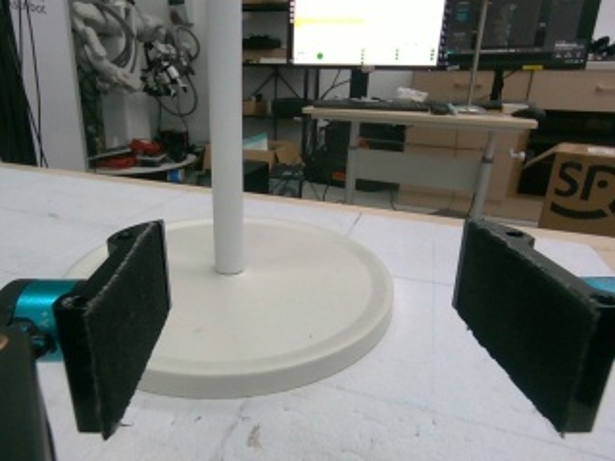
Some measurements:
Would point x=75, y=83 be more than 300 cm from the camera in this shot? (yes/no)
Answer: no
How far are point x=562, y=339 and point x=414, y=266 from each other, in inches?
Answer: Around 9.7 in, point to point.
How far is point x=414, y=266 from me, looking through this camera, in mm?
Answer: I'd estimate 317 mm.
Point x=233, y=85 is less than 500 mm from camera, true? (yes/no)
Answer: yes
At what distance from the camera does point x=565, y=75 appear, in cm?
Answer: 218.7 cm from the camera.
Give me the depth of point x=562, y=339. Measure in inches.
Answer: It's roughly 2.9 in from the lens.
